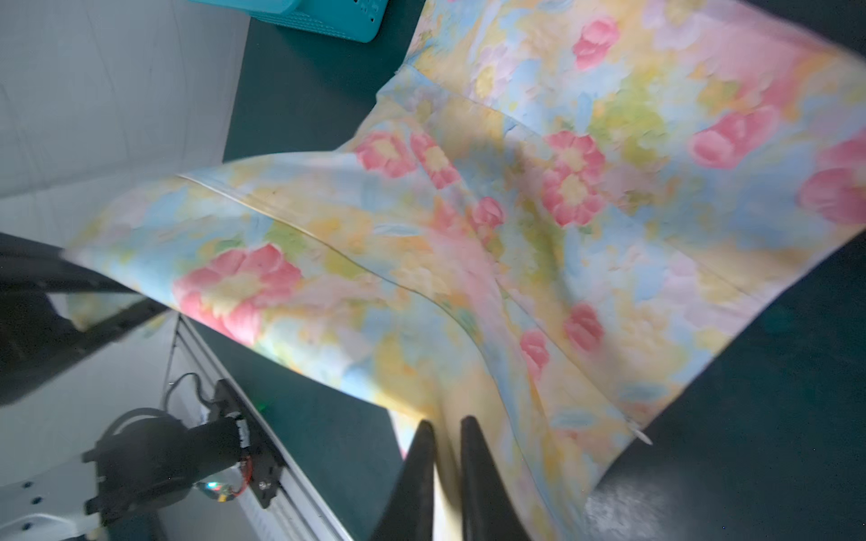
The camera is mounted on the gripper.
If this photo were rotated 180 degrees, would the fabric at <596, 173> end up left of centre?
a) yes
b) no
a) yes
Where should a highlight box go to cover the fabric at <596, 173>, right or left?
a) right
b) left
a) right
